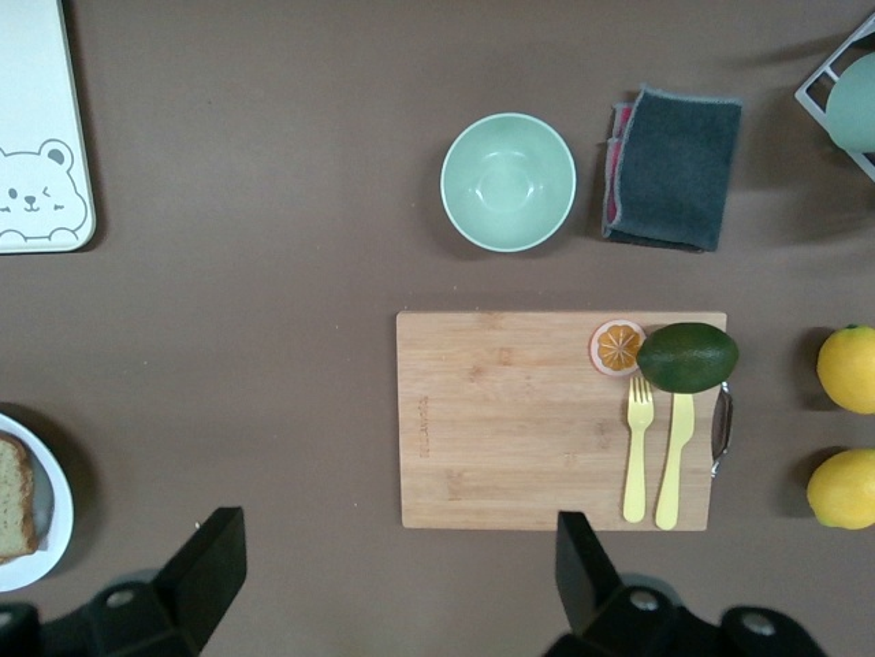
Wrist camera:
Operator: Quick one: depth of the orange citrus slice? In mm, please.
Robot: roughly 526mm
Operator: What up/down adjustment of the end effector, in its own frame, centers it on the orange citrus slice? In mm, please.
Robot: 5mm up
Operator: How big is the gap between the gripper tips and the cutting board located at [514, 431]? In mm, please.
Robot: roughly 402mm
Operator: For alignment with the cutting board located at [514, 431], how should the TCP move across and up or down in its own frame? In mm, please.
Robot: 92mm right; 91mm down
